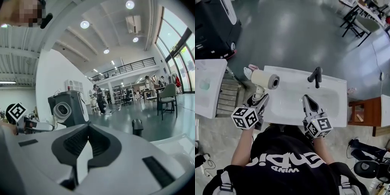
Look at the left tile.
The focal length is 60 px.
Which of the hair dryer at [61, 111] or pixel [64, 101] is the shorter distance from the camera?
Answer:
the hair dryer at [61, 111]
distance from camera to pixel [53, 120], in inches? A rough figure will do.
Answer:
8 inches
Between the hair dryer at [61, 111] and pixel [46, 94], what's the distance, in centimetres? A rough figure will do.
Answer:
124 centimetres
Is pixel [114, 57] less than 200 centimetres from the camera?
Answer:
no
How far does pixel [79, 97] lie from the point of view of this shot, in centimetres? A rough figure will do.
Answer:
127 centimetres
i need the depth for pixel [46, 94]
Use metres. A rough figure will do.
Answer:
0.97 metres
